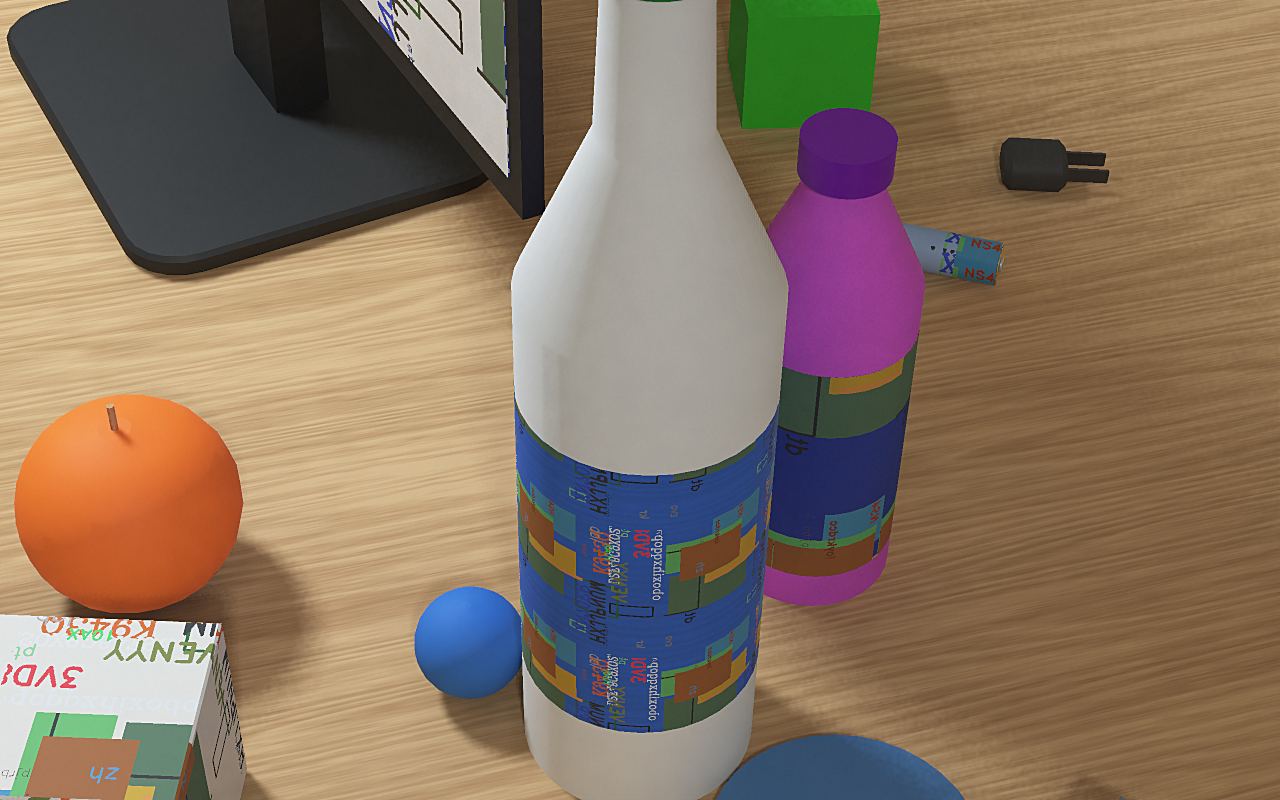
Query: Please give distance of the plug at 1046,165 from the bottle at 841,361.
Result: 28.9 centimeters.
Query: Please give distance of the ball at 469,642 from the cube at 801,58.
Result: 36.5 centimeters.
Query: Please give distance of the point at 700,247 from the point at 677,512.
Result: 8.3 centimeters.
